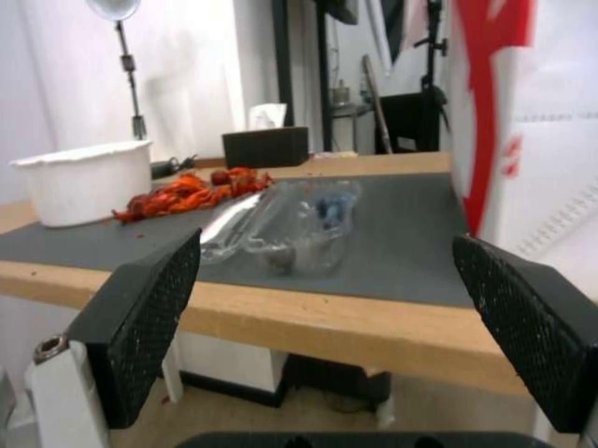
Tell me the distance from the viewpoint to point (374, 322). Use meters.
0.215 meters
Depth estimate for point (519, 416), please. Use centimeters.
105.7 centimeters
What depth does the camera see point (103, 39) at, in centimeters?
105.2 centimeters
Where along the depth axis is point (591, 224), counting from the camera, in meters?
0.189 meters
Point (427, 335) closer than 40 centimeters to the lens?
Yes
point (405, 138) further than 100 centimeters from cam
Yes
